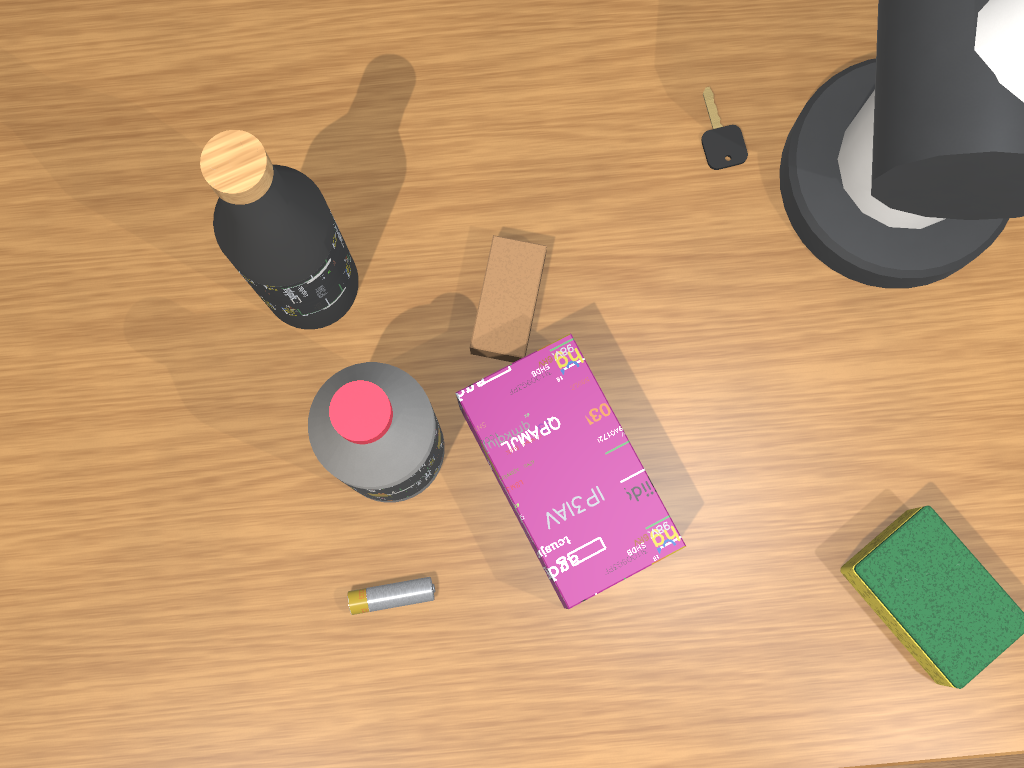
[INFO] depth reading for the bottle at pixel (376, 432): 0.642 m
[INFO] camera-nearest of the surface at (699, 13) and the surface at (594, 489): The surface at (594, 489)
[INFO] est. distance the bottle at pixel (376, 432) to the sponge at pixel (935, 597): 0.341 m
